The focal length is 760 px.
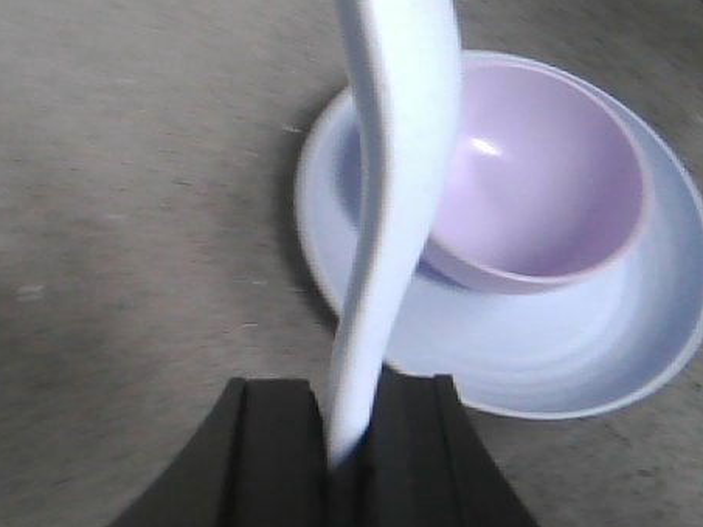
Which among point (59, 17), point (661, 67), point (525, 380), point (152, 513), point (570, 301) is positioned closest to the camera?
point (152, 513)

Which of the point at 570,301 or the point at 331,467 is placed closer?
the point at 331,467

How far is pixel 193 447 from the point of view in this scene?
9.7 cm

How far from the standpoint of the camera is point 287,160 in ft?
1.426

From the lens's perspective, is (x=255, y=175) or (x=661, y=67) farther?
(x=661, y=67)

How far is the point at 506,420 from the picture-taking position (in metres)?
0.379

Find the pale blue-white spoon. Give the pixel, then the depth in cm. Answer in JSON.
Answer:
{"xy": [394, 134], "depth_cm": 9.8}

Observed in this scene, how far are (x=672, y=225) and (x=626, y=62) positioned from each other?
0.487 feet

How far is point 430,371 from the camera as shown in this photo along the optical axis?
36.3 cm

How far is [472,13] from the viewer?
52.4 cm

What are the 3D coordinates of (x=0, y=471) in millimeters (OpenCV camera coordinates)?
(-149, 89, 330)

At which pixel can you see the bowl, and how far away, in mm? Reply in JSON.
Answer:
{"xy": [536, 194], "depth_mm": 440}

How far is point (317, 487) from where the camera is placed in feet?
0.311

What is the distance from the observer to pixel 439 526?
0.085m

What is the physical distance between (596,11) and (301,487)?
1.745 ft

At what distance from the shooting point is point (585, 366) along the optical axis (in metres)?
0.386

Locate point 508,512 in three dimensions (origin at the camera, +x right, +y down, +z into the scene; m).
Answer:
(0.017, 0.028, 0.087)

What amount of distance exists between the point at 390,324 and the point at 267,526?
3.3 centimetres

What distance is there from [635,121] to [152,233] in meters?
0.283
